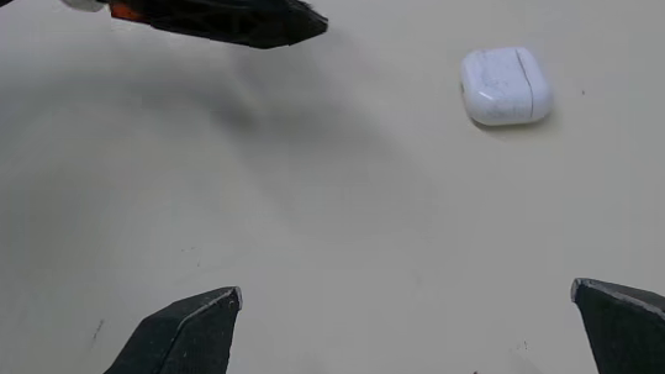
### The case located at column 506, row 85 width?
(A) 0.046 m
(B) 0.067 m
A

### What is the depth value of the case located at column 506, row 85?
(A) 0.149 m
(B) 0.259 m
B

